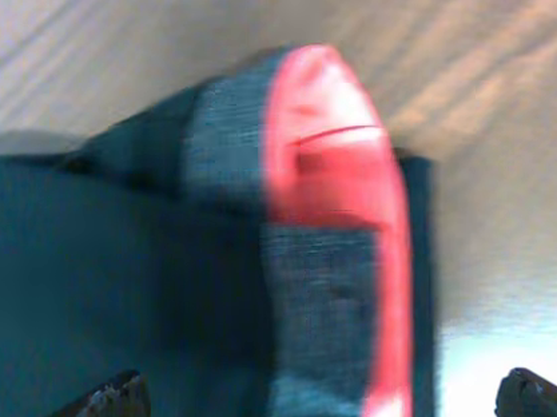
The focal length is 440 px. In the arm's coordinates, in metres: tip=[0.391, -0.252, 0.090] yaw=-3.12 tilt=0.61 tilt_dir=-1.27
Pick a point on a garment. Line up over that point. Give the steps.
Garment: pixel (183, 253)
Spot straight below the gripper: (355, 354)
Error right in the image: about -0.068 m
Error up in the image: about 0.036 m
Image right, in the arm's axes = (cos(yaw), sin(yaw)) = (cos(-3.12), sin(-3.12)) = (-1.000, -0.022)
Image up, in the arm's axes = (-sin(yaw), cos(yaw)) = (0.022, -1.000)
Move = error right * image right + error up * image up = -0.068 * (-1.000, -0.022) + 0.036 * (0.022, -1.000) = (0.069, -0.035) m
Target = tip + move = (0.391, -0.252) + (0.069, -0.035) = (0.460, -0.287) m
Distance to move = sqrt(0.069^2 + (-0.035)^2) = 0.077 m
Already lined up (within 0.02 m)? 0.077 >= 0.02, so no
